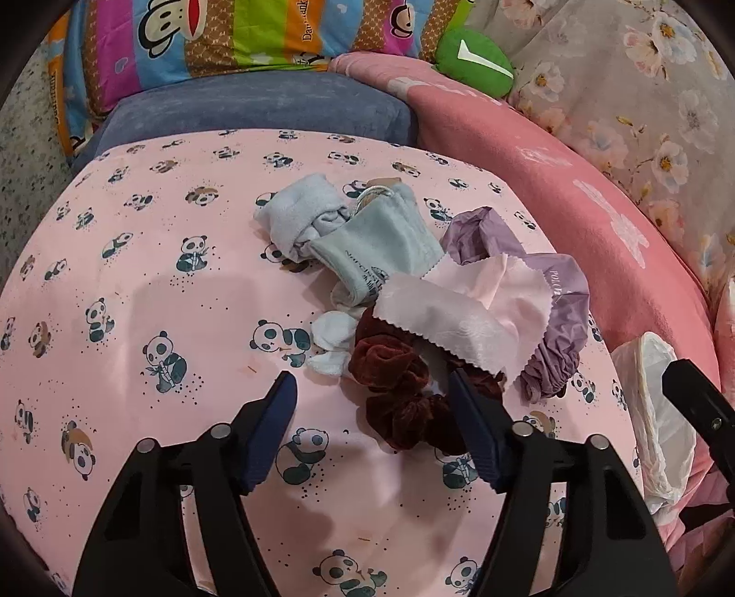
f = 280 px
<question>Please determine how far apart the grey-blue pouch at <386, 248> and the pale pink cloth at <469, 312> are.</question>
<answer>approx. 0.071 m</answer>
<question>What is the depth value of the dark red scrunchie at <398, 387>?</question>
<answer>approx. 0.121 m</answer>
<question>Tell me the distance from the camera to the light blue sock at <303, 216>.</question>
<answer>approx. 0.161 m</answer>
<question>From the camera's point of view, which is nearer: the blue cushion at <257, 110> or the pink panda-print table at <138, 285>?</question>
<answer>the pink panda-print table</answer>
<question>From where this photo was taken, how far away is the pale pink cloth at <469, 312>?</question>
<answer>approx. 0.124 m</answer>
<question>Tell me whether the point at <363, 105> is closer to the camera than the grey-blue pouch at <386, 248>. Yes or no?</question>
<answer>no</answer>
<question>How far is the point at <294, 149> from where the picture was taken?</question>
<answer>approx. 0.281 m</answer>
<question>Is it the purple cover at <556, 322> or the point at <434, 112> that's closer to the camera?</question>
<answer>the purple cover at <556, 322></answer>
